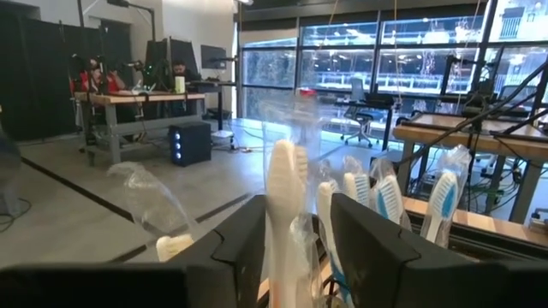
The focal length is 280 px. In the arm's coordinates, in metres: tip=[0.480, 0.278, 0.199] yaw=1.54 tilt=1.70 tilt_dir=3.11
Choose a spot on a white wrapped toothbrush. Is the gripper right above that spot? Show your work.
White wrapped toothbrush: pixel (284, 183)
Going straight down, the gripper lands at: (301, 204)
Error right in the image: about -0.007 m
Error up in the image: about 0.002 m
Image right, in the arm's axes = (cos(yaw), sin(yaw)) = (cos(1.54), sin(1.54)) = (0.031, 1.000)
Image up, in the arm's axes = (-sin(yaw), cos(yaw)) = (-1.000, 0.031)
Move = error right * image right + error up * image up = -0.007 * (0.031, 1.000) + 0.002 * (-1.000, 0.031) = (-0.002, -0.007) m
Goal = tip + move = (0.480, 0.278) + (-0.002, -0.007) = (0.478, 0.271) m
Length of the move = sqrt((-0.002)^2 + (-0.007)^2) = 0.007 m
Lined up (within 0.02 m)? 0.007 < 0.02, so yes
